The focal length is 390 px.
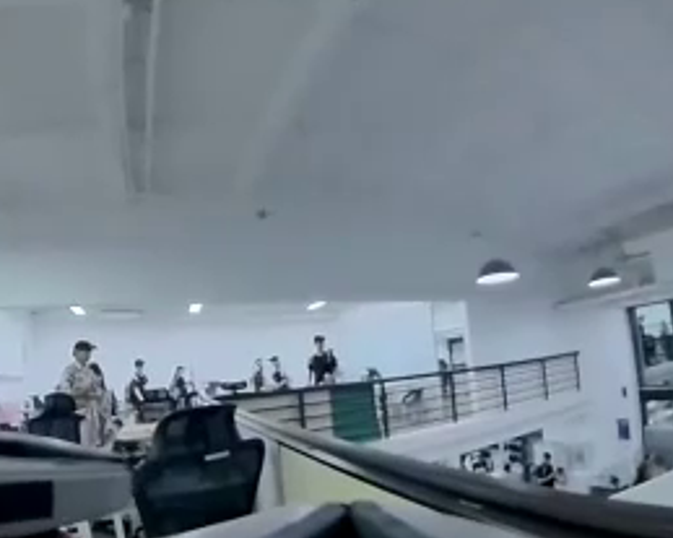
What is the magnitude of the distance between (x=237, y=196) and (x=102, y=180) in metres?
1.48

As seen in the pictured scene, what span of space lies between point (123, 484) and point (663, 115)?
15.194ft

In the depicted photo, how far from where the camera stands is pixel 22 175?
335.5 cm

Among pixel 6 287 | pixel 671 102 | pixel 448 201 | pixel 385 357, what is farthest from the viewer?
pixel 385 357

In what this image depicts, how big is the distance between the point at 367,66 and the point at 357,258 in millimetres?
2514

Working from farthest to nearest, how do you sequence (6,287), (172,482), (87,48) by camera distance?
(6,287) > (87,48) > (172,482)

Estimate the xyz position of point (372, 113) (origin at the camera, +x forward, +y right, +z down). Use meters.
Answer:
(3.433, 0.319, -1.410)

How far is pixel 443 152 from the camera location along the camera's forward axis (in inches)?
155.06

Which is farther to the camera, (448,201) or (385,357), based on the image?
(385,357)

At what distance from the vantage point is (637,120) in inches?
124.68

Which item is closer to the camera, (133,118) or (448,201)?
(133,118)

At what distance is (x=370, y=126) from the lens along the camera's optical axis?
11.776 feet

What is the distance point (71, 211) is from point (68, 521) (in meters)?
4.75

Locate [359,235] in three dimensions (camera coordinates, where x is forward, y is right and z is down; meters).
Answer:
(4.962, 0.294, -0.431)

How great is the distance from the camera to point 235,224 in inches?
176.41

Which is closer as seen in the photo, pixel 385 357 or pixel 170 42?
pixel 170 42

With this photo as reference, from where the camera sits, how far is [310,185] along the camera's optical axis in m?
4.48

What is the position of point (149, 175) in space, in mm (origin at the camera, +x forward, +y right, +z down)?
(3921, -1967, -1006)

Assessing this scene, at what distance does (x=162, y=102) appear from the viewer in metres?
3.06

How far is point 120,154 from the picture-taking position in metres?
3.37

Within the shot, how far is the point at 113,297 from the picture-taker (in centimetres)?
407.4

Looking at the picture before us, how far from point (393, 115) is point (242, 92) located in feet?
4.39

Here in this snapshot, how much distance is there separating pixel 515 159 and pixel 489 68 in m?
1.38
